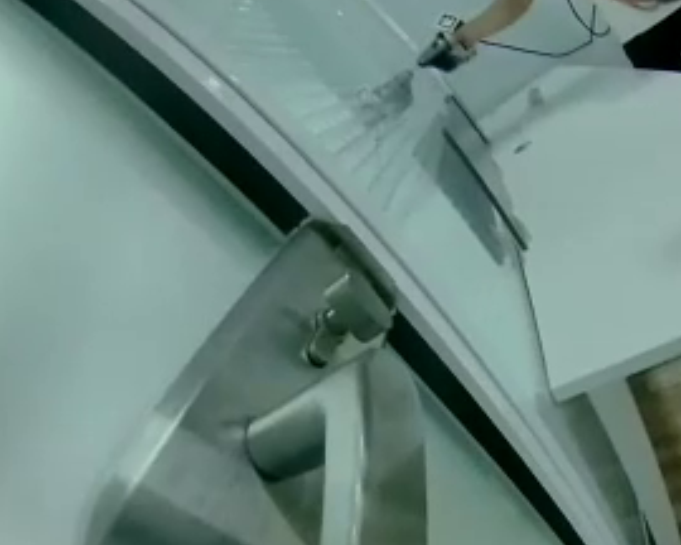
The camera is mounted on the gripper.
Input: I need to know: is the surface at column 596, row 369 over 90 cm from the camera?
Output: no
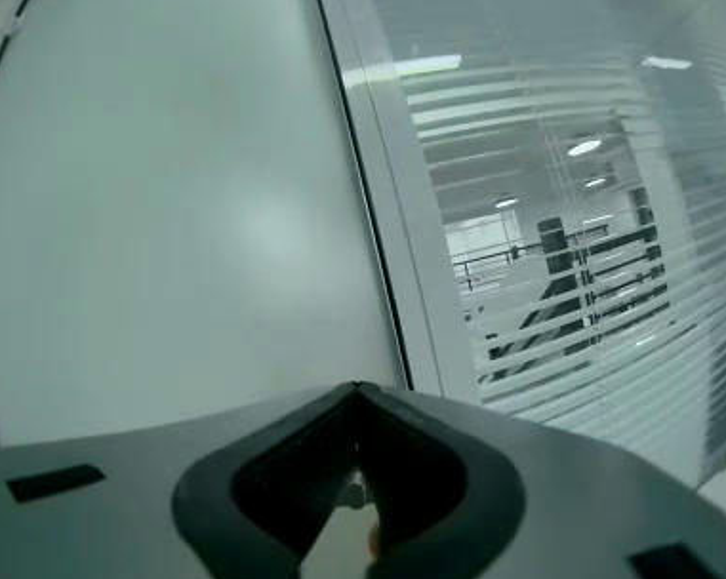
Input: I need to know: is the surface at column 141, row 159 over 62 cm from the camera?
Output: no
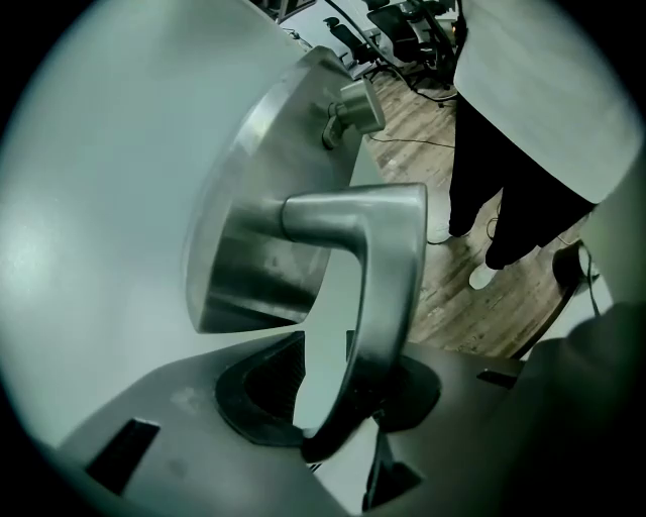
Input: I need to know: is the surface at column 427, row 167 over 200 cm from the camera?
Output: no
